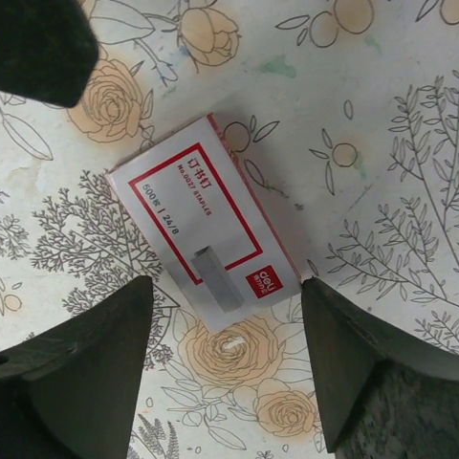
2 centimetres wide hole, the white-and-red cardboard box at [181, 186] pass or not
Return a boolean.

False

Guess how far the white-and-red cardboard box at [181, 186] is from the lens. [centimeters] A rough figure will do. Write numbers in words.

Thirteen centimetres

What's the physical length of the white-and-red cardboard box at [181, 186], in centimeters? A rough figure will do. Write numbers in words.

Seven centimetres

